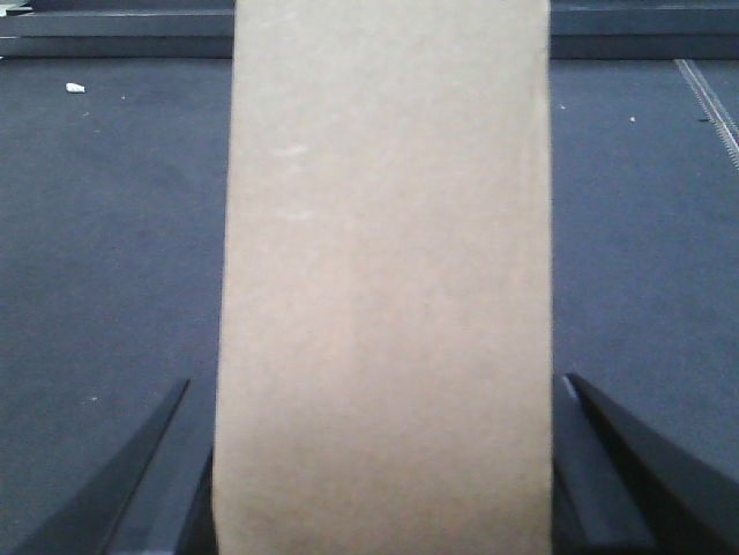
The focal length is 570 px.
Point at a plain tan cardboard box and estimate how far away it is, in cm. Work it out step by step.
Pixel: (383, 396)
Edges: (225, 277), (550, 277)
Size in pixels = 550 - 225 = 325 px
True size ≈ 4.6 cm
Depth = focal length × true size / size in pixels = 570 × 4.6 / 325 = 8.1 cm
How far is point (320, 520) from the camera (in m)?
0.079
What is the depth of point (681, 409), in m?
0.449
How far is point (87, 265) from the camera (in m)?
0.644
